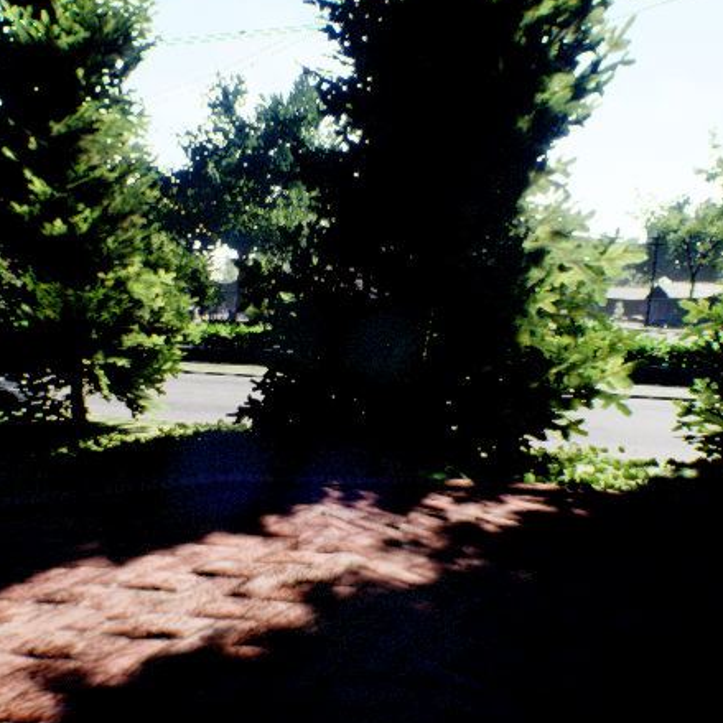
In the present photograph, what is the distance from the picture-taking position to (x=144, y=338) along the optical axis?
8.32 metres

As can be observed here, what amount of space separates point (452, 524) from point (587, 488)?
5.72ft

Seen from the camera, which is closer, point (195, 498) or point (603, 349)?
point (195, 498)

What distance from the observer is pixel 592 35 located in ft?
23.9

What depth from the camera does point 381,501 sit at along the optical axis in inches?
176

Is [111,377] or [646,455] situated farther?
[646,455]

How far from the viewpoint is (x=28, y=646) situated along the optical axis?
2.24 metres

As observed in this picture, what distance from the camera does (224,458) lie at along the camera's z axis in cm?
522

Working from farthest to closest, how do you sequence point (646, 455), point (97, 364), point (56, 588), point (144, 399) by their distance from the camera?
point (646, 455)
point (144, 399)
point (97, 364)
point (56, 588)

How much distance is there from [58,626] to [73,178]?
6.76 meters

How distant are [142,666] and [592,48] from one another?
7.88 meters

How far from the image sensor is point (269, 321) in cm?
772

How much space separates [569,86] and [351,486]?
4802mm

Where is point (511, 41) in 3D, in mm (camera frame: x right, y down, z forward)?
(1456, -3155, 5704)

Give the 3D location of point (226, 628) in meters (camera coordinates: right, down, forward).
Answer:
(-0.68, 1.35, 2.50)

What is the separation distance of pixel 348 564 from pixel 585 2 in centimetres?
633

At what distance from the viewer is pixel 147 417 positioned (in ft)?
46.6

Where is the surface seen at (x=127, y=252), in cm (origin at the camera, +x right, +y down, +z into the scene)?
(-401, -181, 878)

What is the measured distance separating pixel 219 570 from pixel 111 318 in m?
5.01

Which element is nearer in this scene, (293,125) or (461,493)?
(461,493)

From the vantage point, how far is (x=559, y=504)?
502 centimetres

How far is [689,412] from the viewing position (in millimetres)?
8054

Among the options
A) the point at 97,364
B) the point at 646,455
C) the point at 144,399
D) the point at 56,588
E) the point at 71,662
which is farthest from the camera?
the point at 646,455
